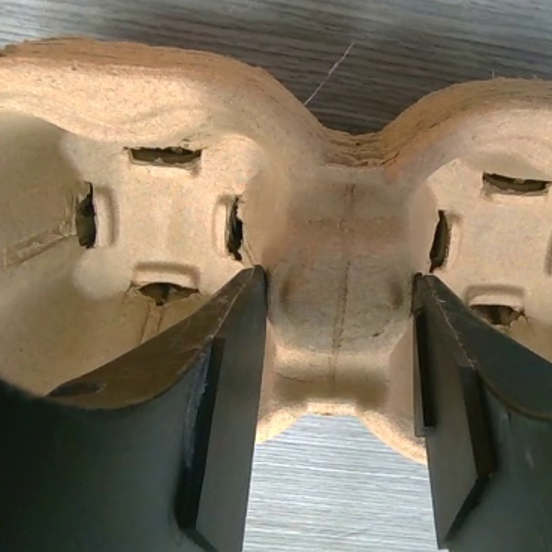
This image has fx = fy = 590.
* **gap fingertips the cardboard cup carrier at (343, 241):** 1.7 centimetres
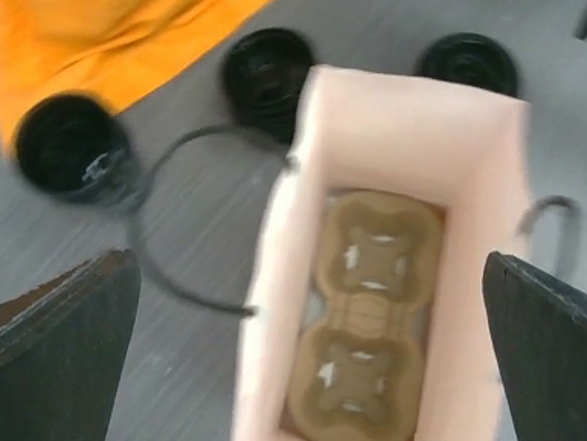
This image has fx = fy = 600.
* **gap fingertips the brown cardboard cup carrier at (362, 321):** 38.2 centimetres
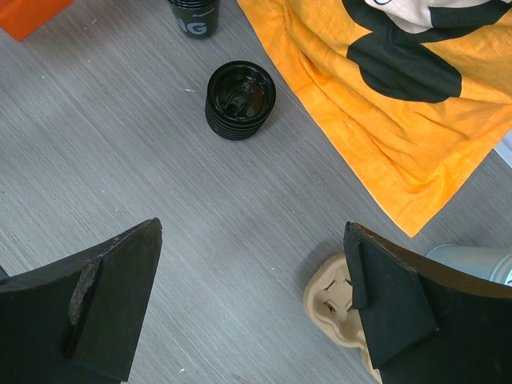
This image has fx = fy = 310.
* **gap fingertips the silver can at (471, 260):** 38.9 centimetres
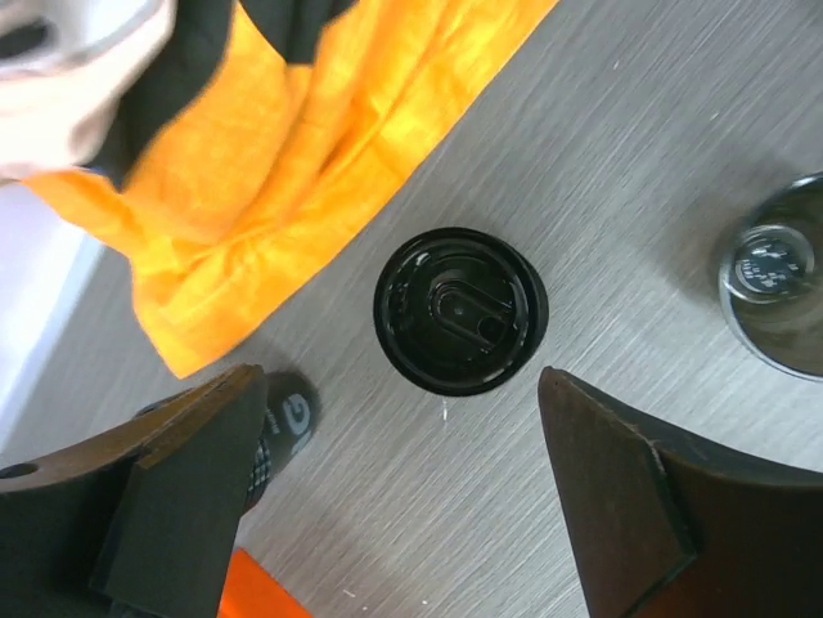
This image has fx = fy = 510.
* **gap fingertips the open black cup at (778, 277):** 25.4 centimetres
